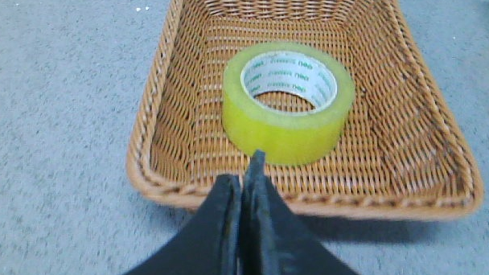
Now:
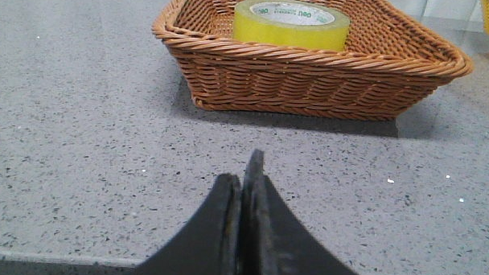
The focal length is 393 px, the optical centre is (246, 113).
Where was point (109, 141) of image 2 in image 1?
out of view
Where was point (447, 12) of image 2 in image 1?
out of view
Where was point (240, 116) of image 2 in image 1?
hidden
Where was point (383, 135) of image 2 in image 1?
[378, 243]
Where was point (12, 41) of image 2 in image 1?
out of view
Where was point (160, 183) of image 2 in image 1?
out of view
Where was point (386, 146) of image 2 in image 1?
[379, 265]
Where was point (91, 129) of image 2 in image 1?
[75, 269]
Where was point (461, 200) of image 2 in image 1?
out of view
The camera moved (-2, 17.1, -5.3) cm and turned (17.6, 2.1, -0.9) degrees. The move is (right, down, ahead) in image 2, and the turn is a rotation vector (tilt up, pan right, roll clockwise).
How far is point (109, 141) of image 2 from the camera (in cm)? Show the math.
Match in image 1: out of view, so can't triangulate
Estimated depth ≈ 26.6 cm
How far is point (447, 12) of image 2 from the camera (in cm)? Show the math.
Match in image 1: out of view, so can't triangulate
Estimated depth ≈ 76.9 cm
